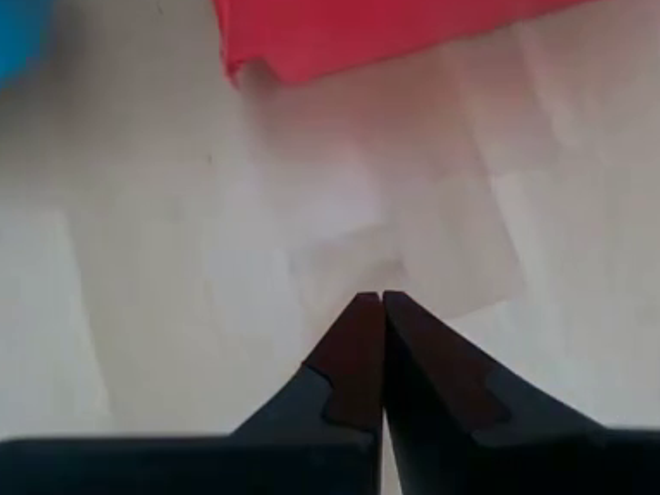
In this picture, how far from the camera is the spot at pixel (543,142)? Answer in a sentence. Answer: The spot at pixel (543,142) is at a depth of 0.246 m.
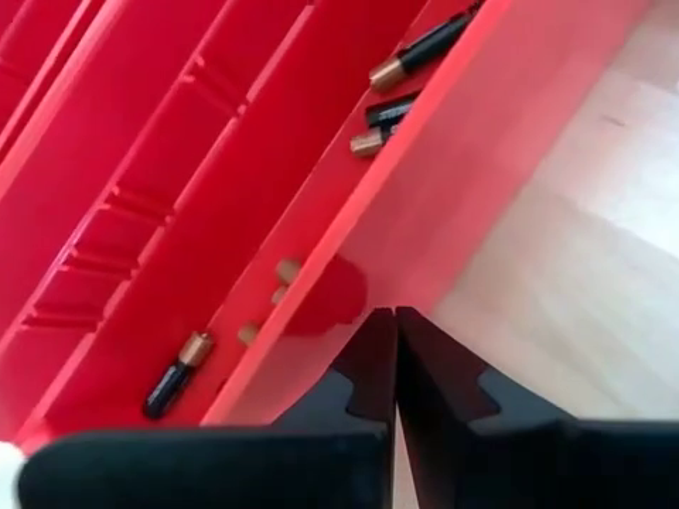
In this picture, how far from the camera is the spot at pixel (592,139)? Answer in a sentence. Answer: The spot at pixel (592,139) is at a depth of 0.159 m.
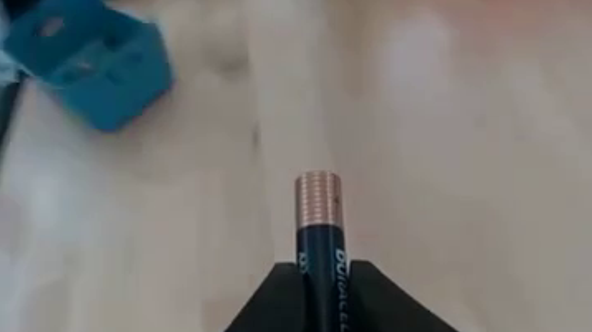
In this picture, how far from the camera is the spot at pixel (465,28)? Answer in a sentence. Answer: The spot at pixel (465,28) is at a depth of 0.406 m.
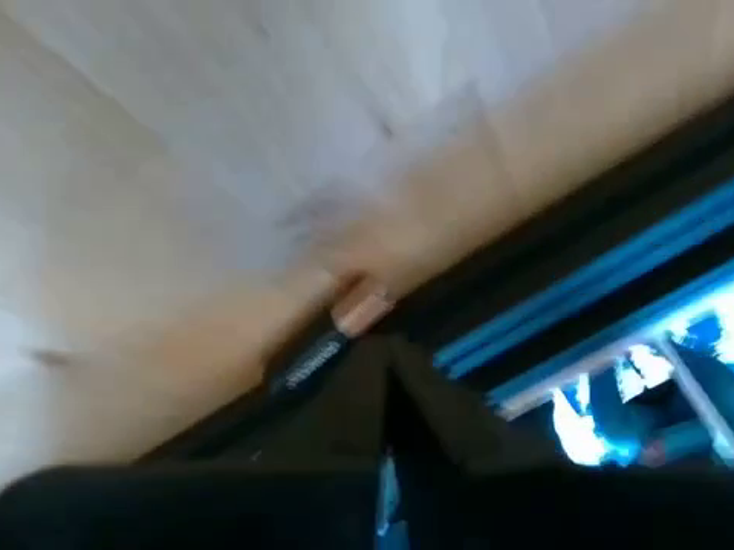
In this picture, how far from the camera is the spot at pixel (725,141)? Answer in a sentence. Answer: The spot at pixel (725,141) is at a depth of 0.119 m.
